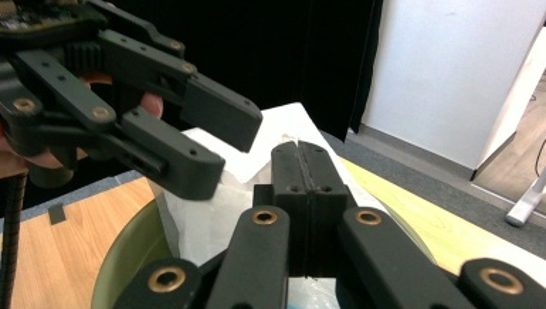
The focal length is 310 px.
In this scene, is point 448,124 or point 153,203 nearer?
point 153,203

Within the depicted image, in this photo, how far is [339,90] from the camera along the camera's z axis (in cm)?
160.0

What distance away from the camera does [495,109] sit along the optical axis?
60.53 inches

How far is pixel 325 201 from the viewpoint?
0.259 feet

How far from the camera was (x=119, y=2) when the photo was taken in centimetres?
104.5

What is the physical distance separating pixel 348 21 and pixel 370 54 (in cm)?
44.3

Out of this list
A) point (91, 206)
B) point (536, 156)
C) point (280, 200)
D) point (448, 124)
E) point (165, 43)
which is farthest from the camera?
point (536, 156)

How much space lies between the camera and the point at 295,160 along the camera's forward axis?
104mm

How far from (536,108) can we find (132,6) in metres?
3.253

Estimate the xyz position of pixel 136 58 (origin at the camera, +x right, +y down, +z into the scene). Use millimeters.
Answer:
(-67, -47, 149)

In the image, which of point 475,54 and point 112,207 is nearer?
point 112,207

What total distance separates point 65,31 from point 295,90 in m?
1.672

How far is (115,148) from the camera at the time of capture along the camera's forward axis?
0.374ft

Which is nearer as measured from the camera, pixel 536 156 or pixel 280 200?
pixel 280 200

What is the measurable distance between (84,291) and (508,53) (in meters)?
1.809

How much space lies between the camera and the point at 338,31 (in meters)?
1.486

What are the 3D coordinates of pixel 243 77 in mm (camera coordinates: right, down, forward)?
(-146, -380, 1507)

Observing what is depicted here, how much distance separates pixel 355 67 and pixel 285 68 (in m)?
0.366

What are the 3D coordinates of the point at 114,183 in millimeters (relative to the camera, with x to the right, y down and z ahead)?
(-669, 122, 1290)

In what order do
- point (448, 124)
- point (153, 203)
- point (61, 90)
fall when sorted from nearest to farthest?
point (61, 90), point (153, 203), point (448, 124)

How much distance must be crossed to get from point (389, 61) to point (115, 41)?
194.6 centimetres

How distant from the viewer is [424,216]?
0.536 m

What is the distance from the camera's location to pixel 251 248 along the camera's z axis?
0.060 metres
